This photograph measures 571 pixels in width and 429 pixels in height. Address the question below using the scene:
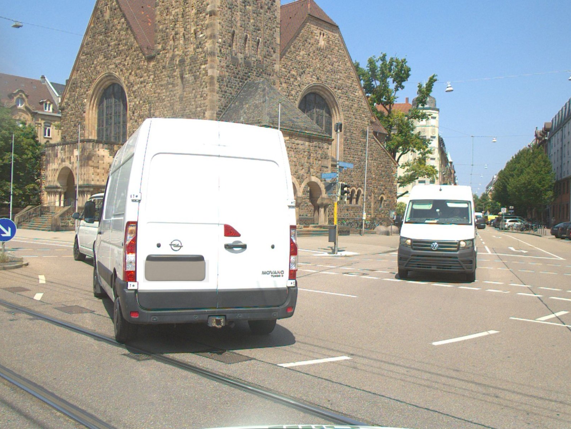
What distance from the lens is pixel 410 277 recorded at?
1518 centimetres

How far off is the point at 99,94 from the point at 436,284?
4472cm

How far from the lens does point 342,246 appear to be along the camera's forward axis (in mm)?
30072

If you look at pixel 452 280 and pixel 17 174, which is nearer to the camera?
pixel 452 280

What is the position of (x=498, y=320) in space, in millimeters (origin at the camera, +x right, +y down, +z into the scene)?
(3307, 1562, 8959)

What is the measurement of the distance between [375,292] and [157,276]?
6872 millimetres

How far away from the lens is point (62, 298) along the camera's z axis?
9.99 m

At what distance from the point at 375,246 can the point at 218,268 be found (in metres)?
24.5

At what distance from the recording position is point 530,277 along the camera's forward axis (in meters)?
15.9

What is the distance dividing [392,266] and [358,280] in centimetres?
494

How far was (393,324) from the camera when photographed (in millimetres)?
8368

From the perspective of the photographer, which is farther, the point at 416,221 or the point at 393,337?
the point at 416,221

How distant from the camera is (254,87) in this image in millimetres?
42397

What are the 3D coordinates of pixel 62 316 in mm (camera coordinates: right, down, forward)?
(-3227, 1404, 8340)

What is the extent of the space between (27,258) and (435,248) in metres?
12.6

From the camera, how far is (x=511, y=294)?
12192mm

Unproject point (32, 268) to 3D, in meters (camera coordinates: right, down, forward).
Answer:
(-6.57, 1.34, 14.93)

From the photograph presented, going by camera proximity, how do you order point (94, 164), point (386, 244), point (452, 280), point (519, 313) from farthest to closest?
1. point (94, 164)
2. point (386, 244)
3. point (452, 280)
4. point (519, 313)

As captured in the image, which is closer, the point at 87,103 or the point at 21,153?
the point at 87,103

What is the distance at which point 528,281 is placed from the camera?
48.6 feet

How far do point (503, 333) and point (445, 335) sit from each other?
35.7 inches

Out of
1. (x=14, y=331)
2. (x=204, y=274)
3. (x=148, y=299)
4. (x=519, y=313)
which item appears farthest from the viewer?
(x=519, y=313)

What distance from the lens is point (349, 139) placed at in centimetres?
5638
